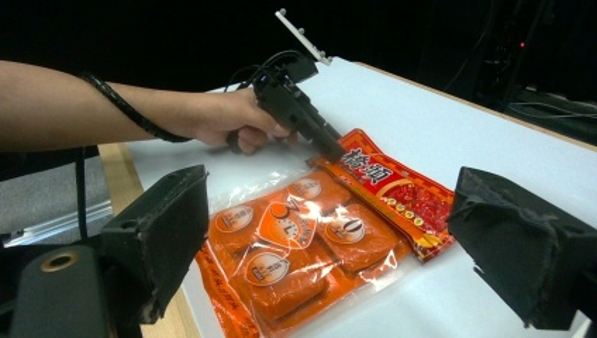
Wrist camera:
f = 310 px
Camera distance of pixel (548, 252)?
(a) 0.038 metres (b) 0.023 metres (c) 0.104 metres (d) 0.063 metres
d
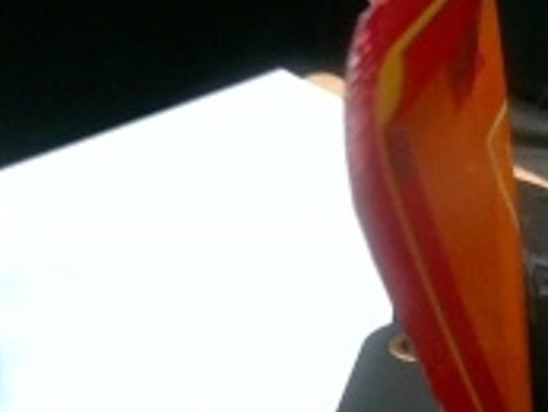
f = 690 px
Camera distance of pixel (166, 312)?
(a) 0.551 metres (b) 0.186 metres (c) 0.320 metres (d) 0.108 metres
a
